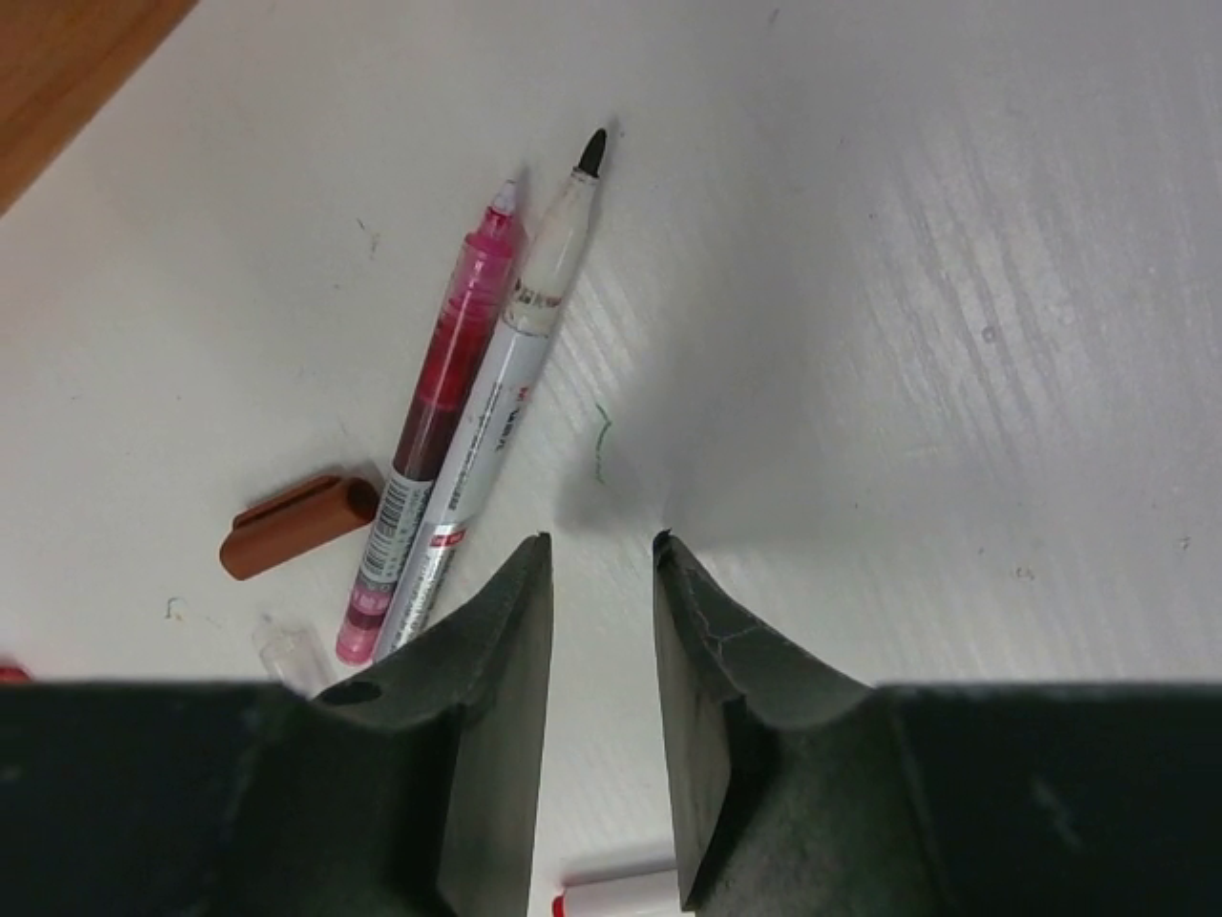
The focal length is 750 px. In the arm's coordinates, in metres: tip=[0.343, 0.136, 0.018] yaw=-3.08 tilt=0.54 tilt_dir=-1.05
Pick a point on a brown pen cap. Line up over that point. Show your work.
Brown pen cap: pixel (325, 507)
Spot straight below the gripper: (611, 527)
Error right in the picture ≈ -0.062 m
Error up in the picture ≈ 0.001 m
Picture right, in the arm's axes = (cos(yaw), sin(yaw)) = (cos(-3.08), sin(-3.08)) = (-0.998, -0.062)
Picture up, in the arm's axes = (-sin(yaw), cos(yaw)) = (0.062, -0.998)
Move = error right × picture right + error up × picture up = -0.062 × (-0.998, -0.062) + 0.001 × (0.062, -0.998) = (0.062, 0.003) m
Target = tip + move = (0.343, 0.136) + (0.062, 0.003) = (0.405, 0.139) m
Length of the move = √(0.062² + 0.003²) = 0.062 m
Lined up before the move (within 0.02 m)? 0.062 ≥ 0.02, so no
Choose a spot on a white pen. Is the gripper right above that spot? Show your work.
White pen: pixel (510, 367)
Spot straight below the gripper: (611, 527)
Error right in the picture ≈ -0.019 m
Error up in the picture ≈ 0.034 m
Picture right, in the arm's axes = (cos(yaw), sin(yaw)) = (cos(-3.08), sin(-3.08)) = (-0.998, -0.062)
Picture up, in the arm's axes = (-sin(yaw), cos(yaw)) = (0.062, -0.998)
Move = error right × picture right + error up × picture up = -0.019 × (-0.998, -0.062) + 0.034 × (0.062, -0.998) = (0.021, -0.033) m
Target = tip + move = (0.343, 0.136) + (0.021, -0.033) = (0.364, 0.103) m
Length of the move = √(0.021² + (-0.033)²) = 0.039 m
Lined up (within 0.02 m)? 0.039 ≥ 0.02, so no
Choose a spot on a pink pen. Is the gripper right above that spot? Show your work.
Pink pen: pixel (485, 258)
Spot straight below the gripper: (611, 527)
Error right in the picture ≈ -0.023 m
Error up in the picture ≈ 0.055 m
Picture right, in the arm's axes = (cos(yaw), sin(yaw)) = (cos(-3.08), sin(-3.08)) = (-0.998, -0.062)
Picture up, in the arm's axes = (-sin(yaw), cos(yaw)) = (0.062, -0.998)
Move = error right × picture right + error up × picture up = -0.023 × (-0.998, -0.062) + 0.055 × (0.062, -0.998) = (0.026, -0.053) m
Target = tip + move = (0.343, 0.136) + (0.026, -0.053) = (0.369, 0.083) m
Length of the move = √(0.026² + (-0.053)²) = 0.059 m
Lined up (within 0.02 m)? 0.059 ≥ 0.02, so no
